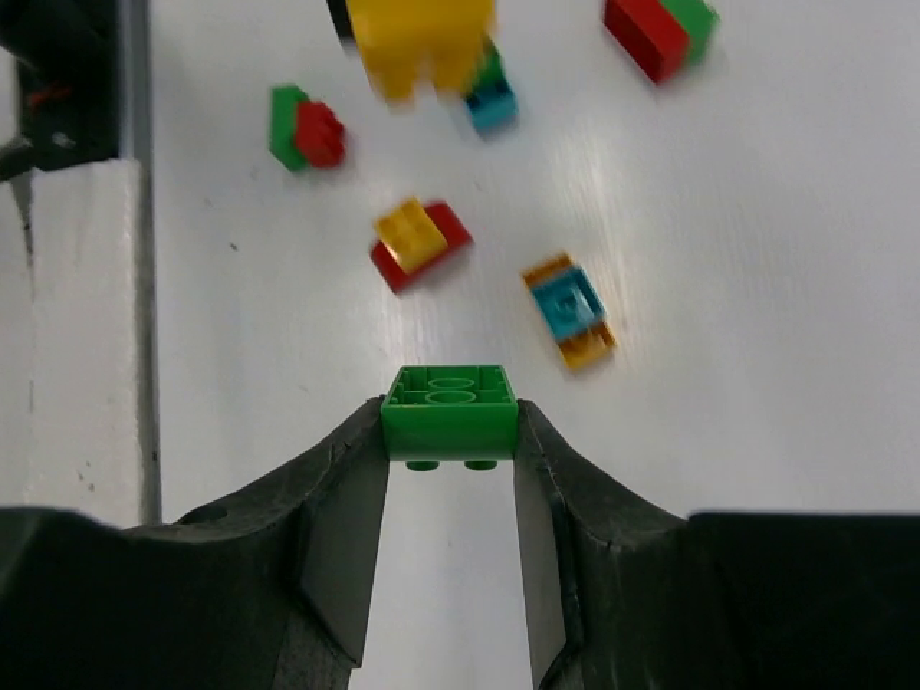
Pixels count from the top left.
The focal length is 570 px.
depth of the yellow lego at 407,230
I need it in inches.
The yellow lego at 407,230 sits about 13.2 in away.
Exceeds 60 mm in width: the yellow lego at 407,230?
no
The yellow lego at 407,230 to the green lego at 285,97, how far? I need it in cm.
13.6 cm
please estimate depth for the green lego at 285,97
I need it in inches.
About 14.7 in.
